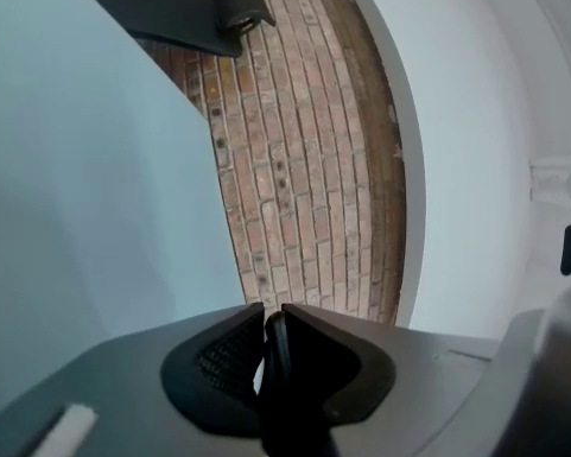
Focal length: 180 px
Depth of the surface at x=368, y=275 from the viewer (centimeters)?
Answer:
73.3
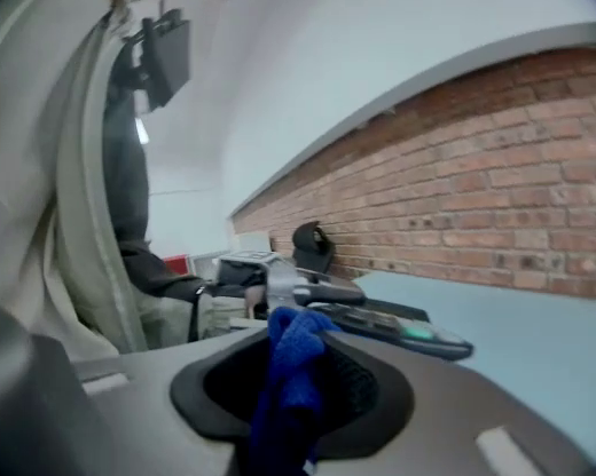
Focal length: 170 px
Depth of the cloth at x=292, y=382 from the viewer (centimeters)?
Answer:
7.3
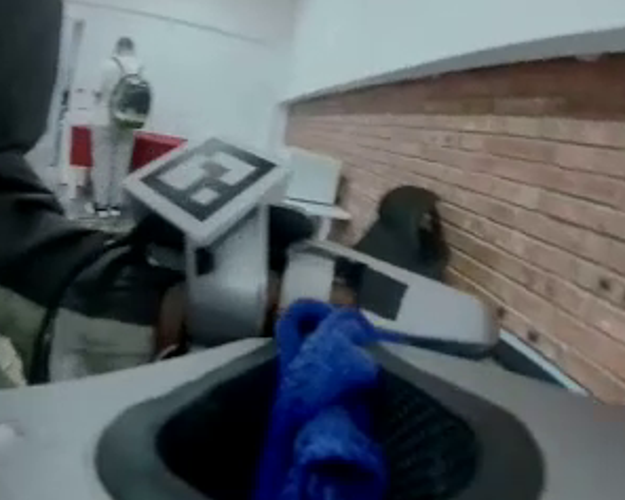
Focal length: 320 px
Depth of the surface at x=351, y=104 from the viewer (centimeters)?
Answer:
175.8
